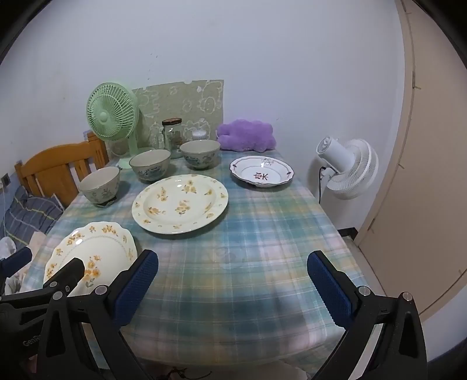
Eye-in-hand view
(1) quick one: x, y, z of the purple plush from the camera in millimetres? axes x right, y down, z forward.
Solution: (34, -240, 635)
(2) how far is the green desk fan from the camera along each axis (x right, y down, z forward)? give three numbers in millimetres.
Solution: (-356, -265, 402)
